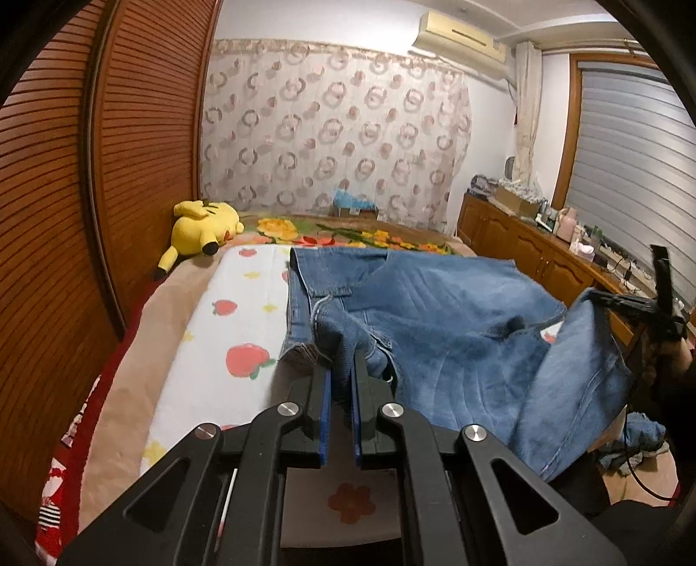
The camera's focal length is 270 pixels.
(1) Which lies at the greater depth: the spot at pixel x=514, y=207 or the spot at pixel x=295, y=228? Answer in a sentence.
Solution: The farther one is the spot at pixel x=514, y=207.
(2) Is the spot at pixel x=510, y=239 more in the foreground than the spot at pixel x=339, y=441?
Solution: No
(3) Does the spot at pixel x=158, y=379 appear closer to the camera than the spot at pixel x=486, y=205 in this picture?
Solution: Yes
